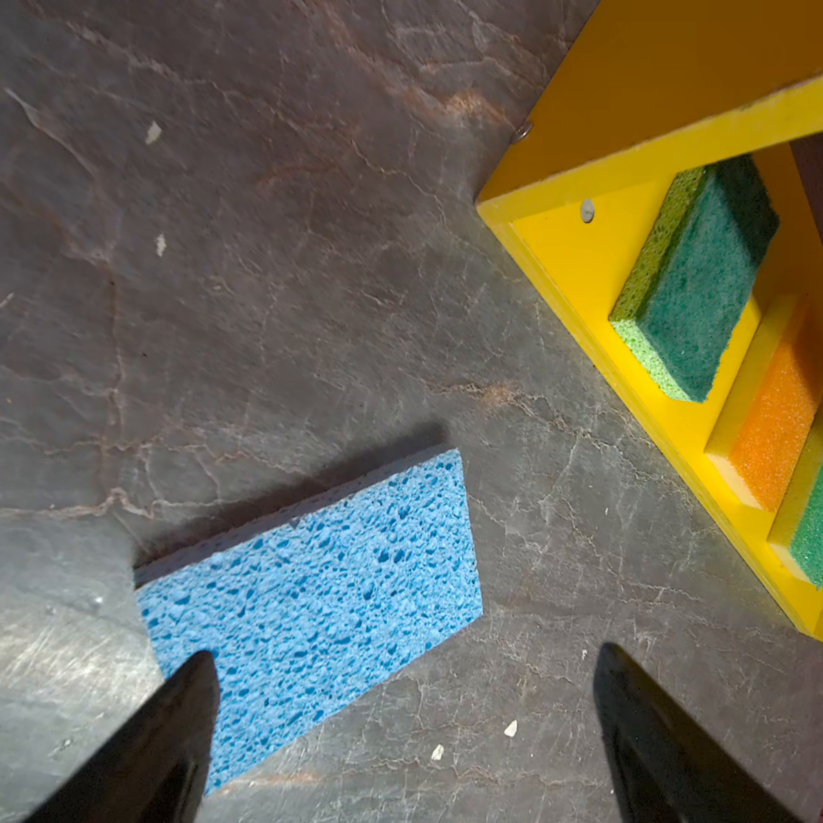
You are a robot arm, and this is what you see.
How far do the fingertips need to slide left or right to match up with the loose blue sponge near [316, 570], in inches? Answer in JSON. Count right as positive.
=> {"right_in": -1.2}
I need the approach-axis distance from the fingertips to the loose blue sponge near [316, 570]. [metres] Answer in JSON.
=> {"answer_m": 0.061}
